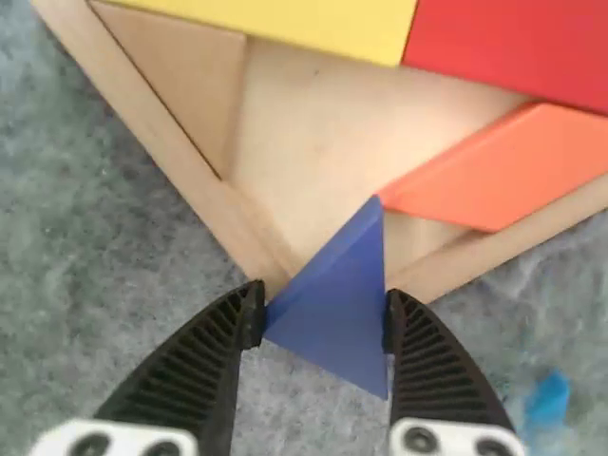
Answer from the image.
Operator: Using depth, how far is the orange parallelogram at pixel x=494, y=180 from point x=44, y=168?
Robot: ~118 mm
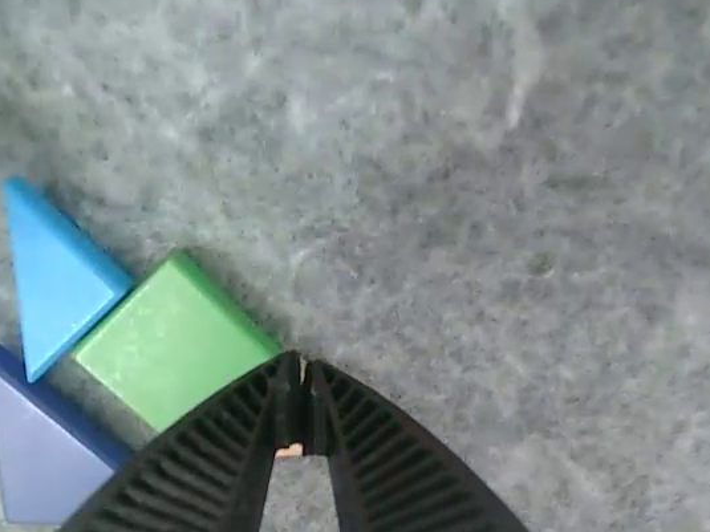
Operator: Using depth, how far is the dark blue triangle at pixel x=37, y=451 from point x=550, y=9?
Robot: ~158 mm
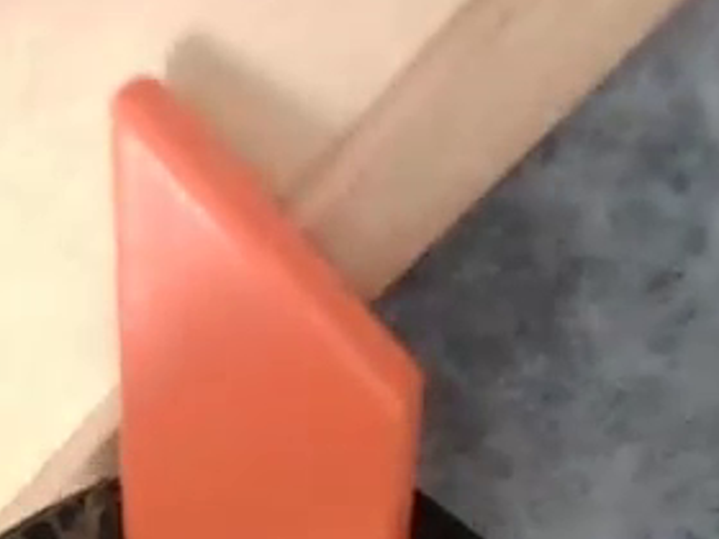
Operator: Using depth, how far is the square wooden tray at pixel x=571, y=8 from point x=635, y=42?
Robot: ~6 mm
